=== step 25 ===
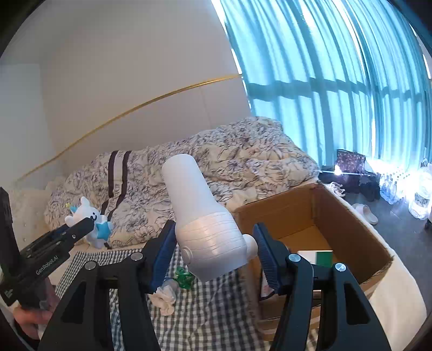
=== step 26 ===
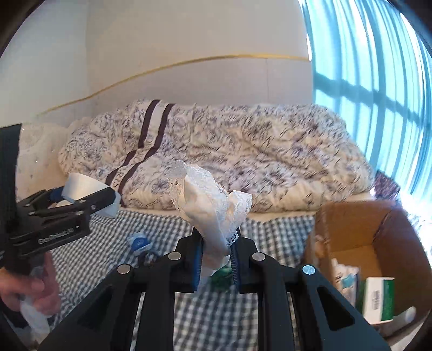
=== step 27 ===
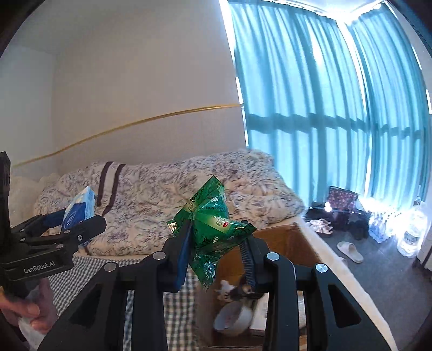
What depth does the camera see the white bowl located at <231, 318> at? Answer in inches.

10.4 in

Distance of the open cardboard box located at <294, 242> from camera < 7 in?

no

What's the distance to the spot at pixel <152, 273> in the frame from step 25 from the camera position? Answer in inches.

2.6 in

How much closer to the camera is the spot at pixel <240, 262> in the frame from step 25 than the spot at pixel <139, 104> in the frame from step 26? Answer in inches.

28.6 in

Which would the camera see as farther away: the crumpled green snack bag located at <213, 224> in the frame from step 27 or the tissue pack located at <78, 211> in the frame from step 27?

the tissue pack

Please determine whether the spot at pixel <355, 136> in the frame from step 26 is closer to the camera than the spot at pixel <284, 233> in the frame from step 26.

no

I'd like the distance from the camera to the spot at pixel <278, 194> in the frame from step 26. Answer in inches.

17.6 in

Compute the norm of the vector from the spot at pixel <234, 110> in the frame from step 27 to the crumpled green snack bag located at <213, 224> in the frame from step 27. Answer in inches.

49.8 in

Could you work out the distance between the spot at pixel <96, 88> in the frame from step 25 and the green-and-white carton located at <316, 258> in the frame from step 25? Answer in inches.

69.4 in

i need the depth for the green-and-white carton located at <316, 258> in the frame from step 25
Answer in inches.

10.1 in

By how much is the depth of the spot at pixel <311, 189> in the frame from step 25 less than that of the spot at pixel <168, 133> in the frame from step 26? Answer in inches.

19.4 in

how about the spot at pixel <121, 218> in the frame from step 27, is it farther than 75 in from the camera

no

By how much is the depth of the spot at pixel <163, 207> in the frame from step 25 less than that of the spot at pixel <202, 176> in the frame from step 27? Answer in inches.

6.2 in

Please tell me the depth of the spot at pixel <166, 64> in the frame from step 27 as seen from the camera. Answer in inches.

42.5 in

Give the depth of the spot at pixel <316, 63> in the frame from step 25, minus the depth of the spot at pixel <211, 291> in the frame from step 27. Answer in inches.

29.3 in

